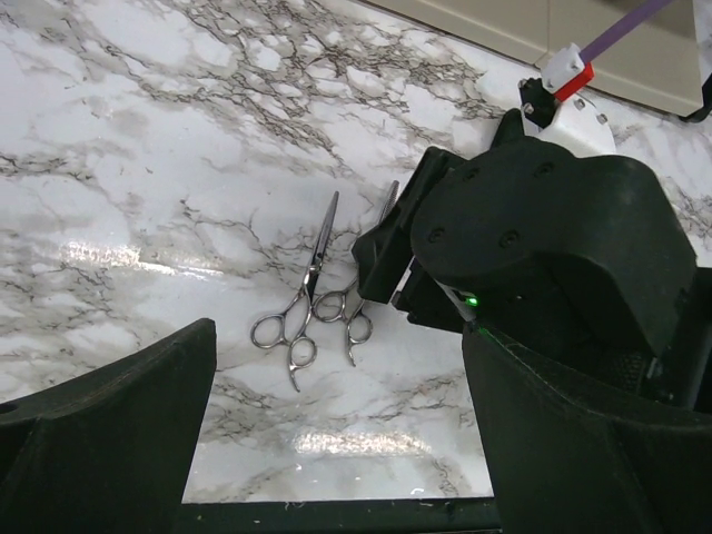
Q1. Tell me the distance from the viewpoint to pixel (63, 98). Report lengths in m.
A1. I'd estimate 0.314 meters.

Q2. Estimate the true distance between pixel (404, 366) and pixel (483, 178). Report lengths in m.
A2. Just about 0.263 meters.

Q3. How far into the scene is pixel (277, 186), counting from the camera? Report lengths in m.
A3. It's 0.363 meters away.

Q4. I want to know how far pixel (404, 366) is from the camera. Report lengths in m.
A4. Estimated at 0.384 meters.

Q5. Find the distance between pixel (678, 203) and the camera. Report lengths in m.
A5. About 0.541 meters.

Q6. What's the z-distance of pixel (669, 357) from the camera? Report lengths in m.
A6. Roughly 0.142 meters from the viewpoint.

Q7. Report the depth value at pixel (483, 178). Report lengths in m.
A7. 0.147 meters, roughly.

